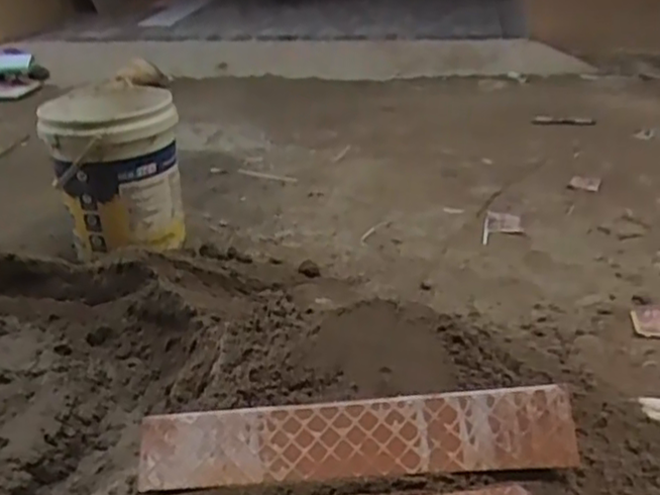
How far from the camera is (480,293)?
5.069 ft

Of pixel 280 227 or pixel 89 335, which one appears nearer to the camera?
pixel 89 335

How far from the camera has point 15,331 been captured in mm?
1398

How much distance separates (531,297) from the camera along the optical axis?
61.35 inches

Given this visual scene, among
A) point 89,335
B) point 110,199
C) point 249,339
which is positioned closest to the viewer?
point 249,339

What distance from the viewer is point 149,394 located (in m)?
1.265

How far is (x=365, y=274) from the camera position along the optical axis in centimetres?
166.8

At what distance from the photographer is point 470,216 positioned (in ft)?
6.344

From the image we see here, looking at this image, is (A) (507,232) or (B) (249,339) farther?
(A) (507,232)

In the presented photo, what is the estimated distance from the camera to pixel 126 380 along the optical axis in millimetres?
1333

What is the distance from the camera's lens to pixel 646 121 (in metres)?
2.444

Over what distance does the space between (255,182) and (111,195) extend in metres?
0.641

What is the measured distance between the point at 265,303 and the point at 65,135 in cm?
79.0

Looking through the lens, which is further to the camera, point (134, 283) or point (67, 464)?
point (134, 283)

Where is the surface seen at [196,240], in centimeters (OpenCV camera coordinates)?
(-36.8, -1.8, 194.4)

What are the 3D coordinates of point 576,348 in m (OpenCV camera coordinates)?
(0.478, 0.194, 1.366)

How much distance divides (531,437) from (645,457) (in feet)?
0.895

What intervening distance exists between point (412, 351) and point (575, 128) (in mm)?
1778

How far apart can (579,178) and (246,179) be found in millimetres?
1003

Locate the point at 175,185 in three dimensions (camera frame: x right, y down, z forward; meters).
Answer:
(-0.374, -0.150, 1.704)

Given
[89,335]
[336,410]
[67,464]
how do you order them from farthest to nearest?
1. [89,335]
2. [67,464]
3. [336,410]

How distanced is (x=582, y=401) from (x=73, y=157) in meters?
1.171

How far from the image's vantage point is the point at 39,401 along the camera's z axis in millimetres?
1175
